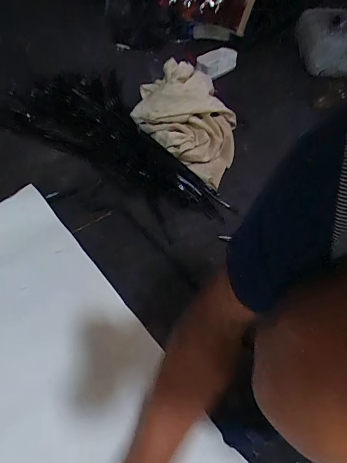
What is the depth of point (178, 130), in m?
0.793
